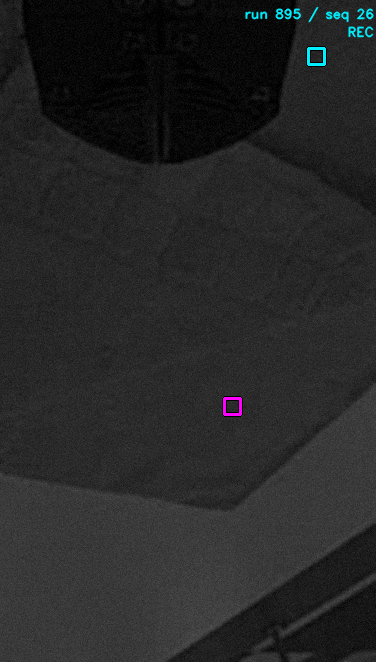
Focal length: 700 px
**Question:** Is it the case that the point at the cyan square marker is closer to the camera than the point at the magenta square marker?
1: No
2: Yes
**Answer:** 2: Yes

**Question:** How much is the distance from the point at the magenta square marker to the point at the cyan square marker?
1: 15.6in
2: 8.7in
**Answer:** 2: 8.7in

